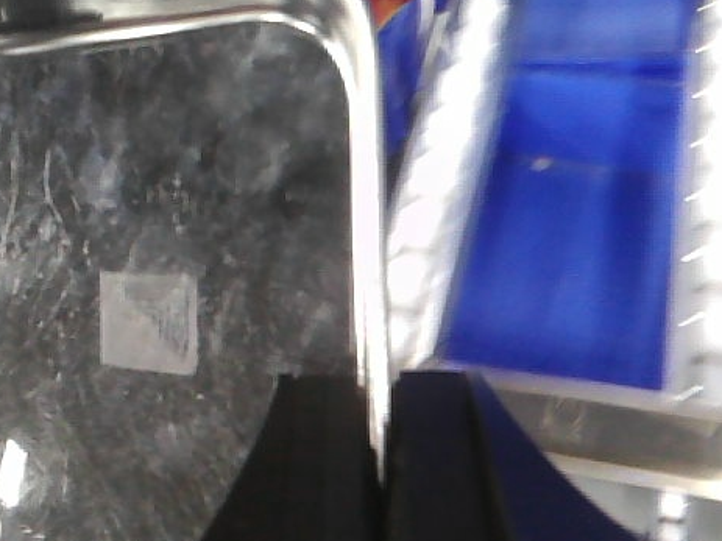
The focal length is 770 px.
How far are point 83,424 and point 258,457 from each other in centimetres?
8.1

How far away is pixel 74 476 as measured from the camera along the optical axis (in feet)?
0.535

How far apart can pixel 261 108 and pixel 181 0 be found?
0.027 m

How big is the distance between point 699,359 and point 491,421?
27.8 cm

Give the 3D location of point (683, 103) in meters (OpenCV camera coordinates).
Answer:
(0.181, -0.094, 0.428)

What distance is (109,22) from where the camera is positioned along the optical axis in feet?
0.536

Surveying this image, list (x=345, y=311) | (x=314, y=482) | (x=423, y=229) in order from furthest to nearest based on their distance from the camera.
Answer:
(x=423, y=229) > (x=345, y=311) > (x=314, y=482)

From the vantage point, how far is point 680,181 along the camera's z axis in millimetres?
394

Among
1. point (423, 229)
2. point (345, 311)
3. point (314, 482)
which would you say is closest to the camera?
point (314, 482)

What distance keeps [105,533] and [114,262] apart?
0.178ft

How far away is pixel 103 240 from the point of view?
0.538ft

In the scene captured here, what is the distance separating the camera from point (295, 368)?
0.151 m

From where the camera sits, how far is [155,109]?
0.162 meters

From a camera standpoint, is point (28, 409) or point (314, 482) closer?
point (314, 482)

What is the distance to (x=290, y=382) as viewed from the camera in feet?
0.368

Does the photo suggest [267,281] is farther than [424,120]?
No

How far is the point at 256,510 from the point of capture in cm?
8.7

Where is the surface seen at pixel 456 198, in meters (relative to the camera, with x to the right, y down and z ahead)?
(0.053, -0.040, 0.424)

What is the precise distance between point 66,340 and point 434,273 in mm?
248

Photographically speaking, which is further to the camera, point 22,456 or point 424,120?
point 424,120

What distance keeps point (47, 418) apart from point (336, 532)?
10.4 cm

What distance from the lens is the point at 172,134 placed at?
0.160m

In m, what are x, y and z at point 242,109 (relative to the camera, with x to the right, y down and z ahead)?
(-0.024, -0.033, 0.157)
